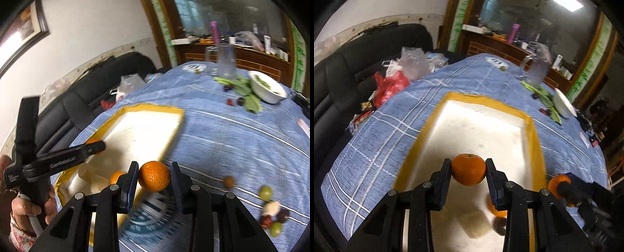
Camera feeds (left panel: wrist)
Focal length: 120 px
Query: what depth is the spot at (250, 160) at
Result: Roughly 0.157 metres.
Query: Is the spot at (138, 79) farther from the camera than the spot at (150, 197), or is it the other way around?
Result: The spot at (138, 79).
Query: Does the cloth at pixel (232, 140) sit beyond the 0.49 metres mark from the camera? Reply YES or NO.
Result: NO.
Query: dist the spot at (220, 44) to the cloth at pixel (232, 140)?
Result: Roughly 0.338 metres.
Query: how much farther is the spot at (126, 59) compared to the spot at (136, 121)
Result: Roughly 0.714 metres.
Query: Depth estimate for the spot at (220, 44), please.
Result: Roughly 0.277 metres.
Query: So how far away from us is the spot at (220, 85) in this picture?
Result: Roughly 0.346 metres.
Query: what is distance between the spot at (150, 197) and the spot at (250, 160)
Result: Roughly 0.189 metres.
